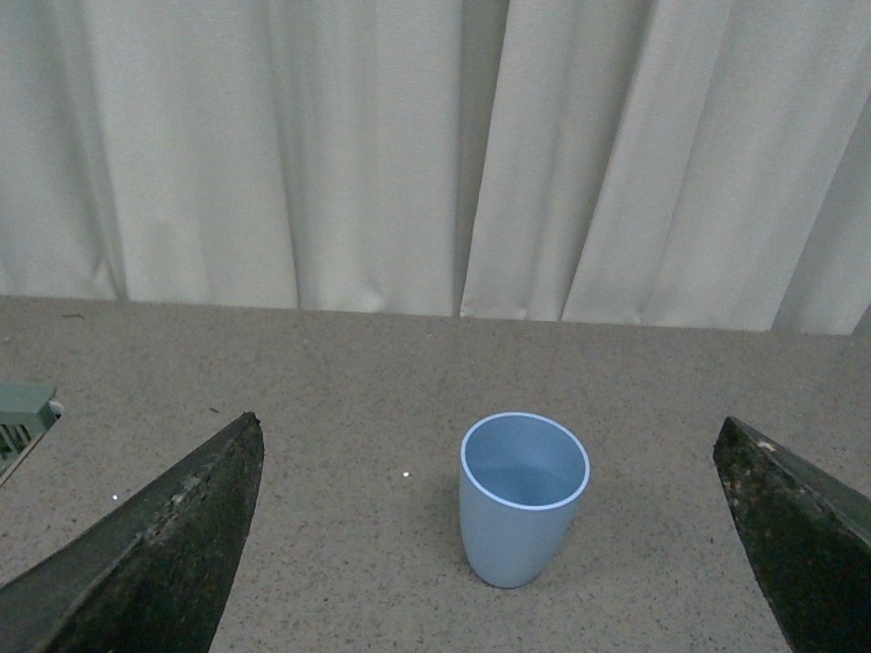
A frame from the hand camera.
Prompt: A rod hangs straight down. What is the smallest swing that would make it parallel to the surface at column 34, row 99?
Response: 2°

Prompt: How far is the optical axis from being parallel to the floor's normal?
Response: 57°

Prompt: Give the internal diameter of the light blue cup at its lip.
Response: 7.5 cm

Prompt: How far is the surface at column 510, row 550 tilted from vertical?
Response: 9°

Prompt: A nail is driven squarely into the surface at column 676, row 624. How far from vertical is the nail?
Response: 0°

